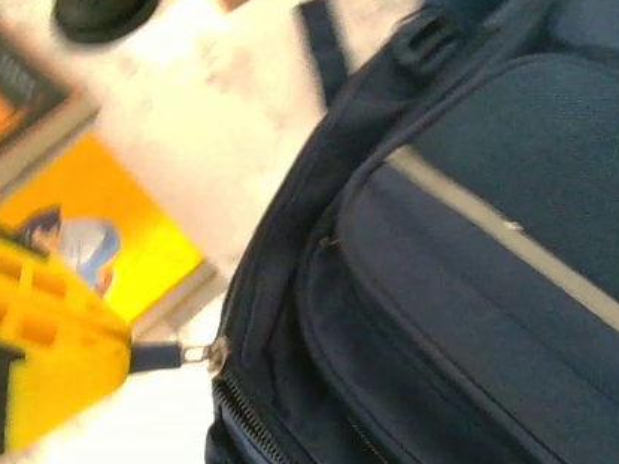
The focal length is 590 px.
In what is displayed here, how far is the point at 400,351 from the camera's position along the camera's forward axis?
0.217m

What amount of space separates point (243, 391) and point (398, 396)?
5.9 cm

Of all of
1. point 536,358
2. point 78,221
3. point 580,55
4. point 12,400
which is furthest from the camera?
point 78,221

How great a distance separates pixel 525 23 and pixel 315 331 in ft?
0.612

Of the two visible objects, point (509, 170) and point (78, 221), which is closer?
point (509, 170)

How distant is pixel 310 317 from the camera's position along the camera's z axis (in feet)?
0.756

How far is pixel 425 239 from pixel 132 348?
12.0 cm

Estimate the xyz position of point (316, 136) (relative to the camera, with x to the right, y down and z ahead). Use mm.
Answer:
(3, -43, 270)

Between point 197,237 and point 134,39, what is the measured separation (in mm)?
188

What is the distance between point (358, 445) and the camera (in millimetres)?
200

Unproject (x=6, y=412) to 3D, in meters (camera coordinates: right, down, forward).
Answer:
(-0.077, 0.046, 0.144)

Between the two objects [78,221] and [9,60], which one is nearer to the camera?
[78,221]

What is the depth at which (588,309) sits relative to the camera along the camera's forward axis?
0.201m

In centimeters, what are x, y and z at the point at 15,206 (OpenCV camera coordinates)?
(-18.7, -1.6, 37.2)

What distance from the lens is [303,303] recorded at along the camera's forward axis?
234 millimetres

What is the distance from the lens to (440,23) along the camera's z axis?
30.7 cm

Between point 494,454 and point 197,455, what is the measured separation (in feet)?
0.498

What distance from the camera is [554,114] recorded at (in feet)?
0.848

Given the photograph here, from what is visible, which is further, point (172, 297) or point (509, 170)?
point (172, 297)

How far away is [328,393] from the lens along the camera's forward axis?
215mm

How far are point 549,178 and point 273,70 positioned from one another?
0.215 meters

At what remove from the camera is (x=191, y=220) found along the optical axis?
0.351 meters

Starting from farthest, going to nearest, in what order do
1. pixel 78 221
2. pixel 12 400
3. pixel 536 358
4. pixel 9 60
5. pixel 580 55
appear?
pixel 9 60 → pixel 78 221 → pixel 580 55 → pixel 536 358 → pixel 12 400
